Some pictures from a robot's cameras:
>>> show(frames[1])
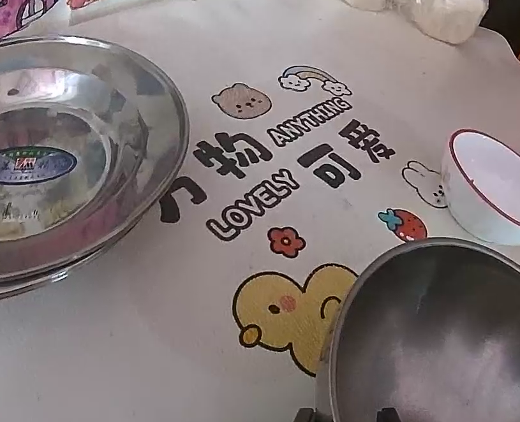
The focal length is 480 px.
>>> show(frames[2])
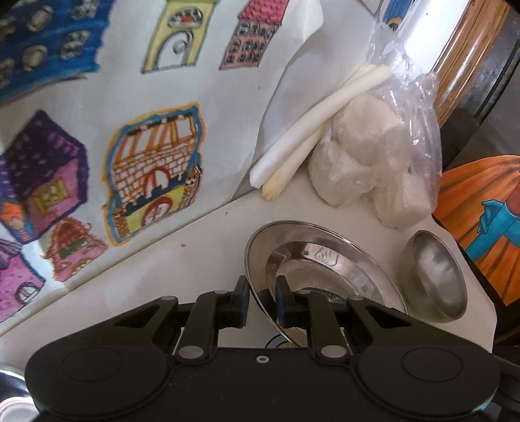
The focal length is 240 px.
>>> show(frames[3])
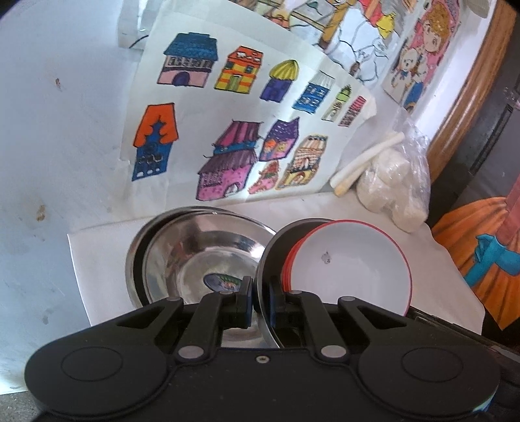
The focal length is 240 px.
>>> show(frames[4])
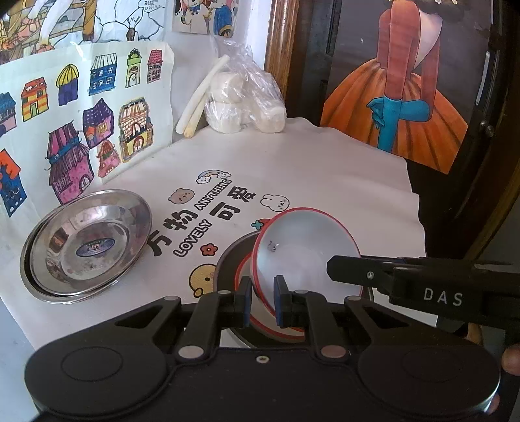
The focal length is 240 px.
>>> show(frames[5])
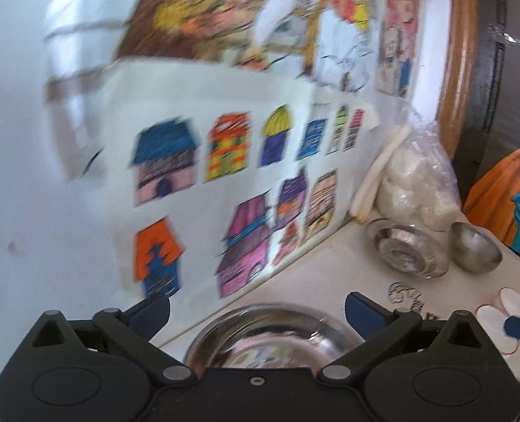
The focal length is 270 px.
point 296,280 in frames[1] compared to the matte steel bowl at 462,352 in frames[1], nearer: the matte steel bowl at 462,352 in frames[1]
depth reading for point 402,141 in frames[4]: 804 mm
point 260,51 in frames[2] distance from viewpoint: 131 mm
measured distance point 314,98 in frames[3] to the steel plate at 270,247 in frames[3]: 224 mm
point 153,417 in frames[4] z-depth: 35 mm
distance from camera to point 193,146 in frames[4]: 459 mm
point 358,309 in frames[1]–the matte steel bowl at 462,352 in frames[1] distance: 56 mm
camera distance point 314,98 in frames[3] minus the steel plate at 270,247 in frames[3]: 123 mm
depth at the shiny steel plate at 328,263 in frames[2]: 220 mm
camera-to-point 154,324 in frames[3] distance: 70 mm
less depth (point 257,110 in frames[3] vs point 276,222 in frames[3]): point 257,110 in frames[3]
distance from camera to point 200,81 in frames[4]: 475 mm
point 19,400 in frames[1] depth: 146 mm
